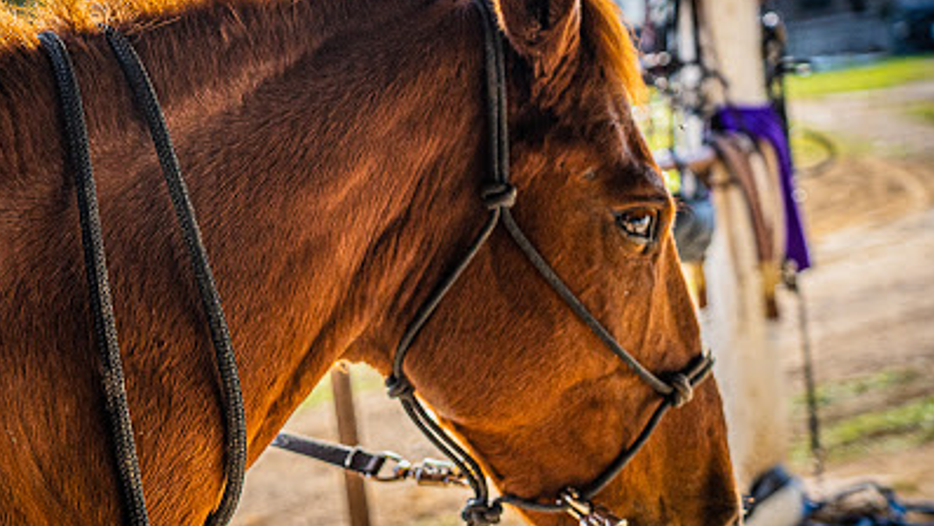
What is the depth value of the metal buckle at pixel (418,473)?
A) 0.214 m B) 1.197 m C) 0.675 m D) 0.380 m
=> B
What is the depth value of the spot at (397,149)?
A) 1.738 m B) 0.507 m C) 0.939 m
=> C
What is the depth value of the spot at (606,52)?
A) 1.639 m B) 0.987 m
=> B
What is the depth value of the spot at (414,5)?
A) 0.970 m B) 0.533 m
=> A
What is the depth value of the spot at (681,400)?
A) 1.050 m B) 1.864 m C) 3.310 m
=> A
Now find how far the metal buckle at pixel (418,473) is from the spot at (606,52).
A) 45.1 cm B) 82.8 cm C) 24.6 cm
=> A
